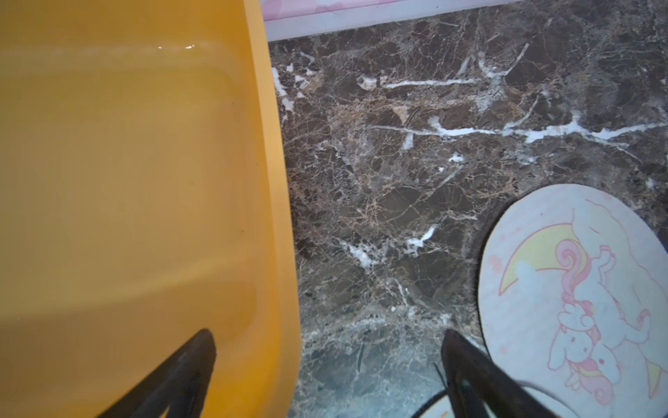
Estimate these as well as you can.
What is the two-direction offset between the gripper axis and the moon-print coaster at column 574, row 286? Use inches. You'd move 7.7 in right and 1.8 in down.
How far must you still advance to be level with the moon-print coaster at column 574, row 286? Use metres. The moon-print coaster at column 574, row 286 is 0.076 m ahead.
